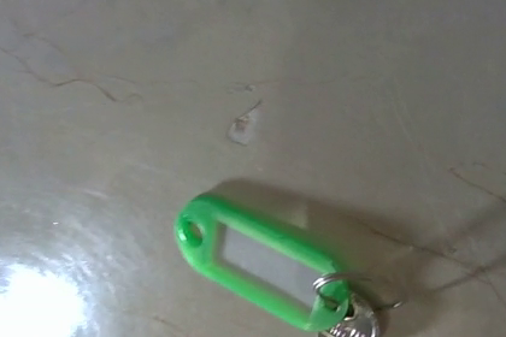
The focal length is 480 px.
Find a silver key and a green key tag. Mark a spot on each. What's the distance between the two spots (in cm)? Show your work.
Silver key: at (357, 331), depth ≈ 11.0 cm
Green key tag: at (260, 256), depth ≈ 11.4 cm
Gap across the image ≈ 2.8 cm
Depth gap = 11.4 - 11.0 = 0.4 cm
Distance = √(gap across the image² + depth gap²) = √(2.8² + 0.4²) = 2.8 cm
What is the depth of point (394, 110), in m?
0.086
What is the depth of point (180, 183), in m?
0.118
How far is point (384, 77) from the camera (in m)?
0.085
